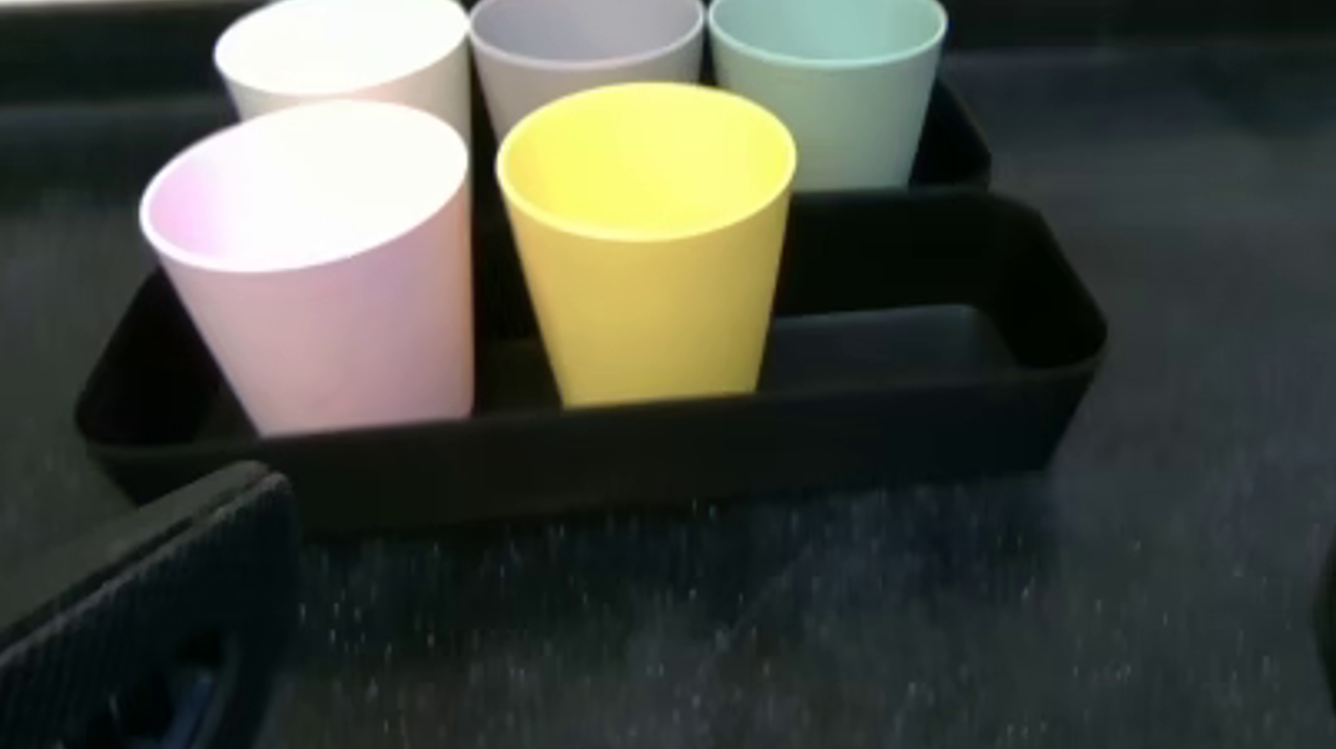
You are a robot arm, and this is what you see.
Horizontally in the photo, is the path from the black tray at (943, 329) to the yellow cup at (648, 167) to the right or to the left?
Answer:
left
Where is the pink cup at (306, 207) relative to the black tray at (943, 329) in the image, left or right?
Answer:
left
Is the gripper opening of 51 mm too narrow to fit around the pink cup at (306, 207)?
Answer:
yes
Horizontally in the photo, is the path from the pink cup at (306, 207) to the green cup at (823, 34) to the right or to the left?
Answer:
right
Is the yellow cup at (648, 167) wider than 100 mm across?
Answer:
no
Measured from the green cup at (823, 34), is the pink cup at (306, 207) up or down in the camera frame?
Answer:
down
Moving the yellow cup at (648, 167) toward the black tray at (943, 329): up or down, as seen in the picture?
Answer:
down
